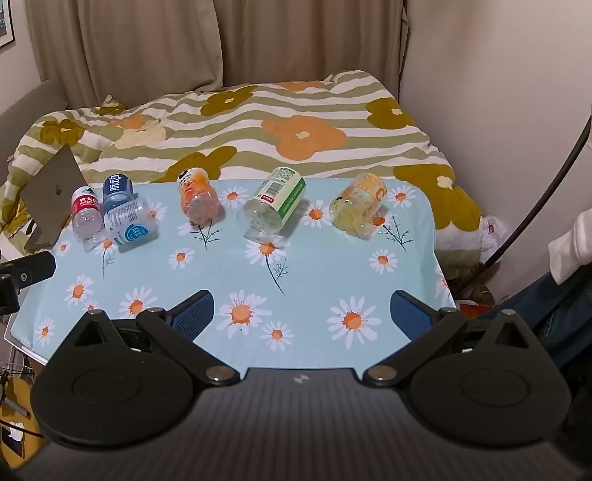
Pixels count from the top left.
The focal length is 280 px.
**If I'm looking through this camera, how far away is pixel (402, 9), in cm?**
Around 94.2 centimeters.

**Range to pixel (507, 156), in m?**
I'd say 0.631 meters.

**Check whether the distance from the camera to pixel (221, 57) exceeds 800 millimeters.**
yep

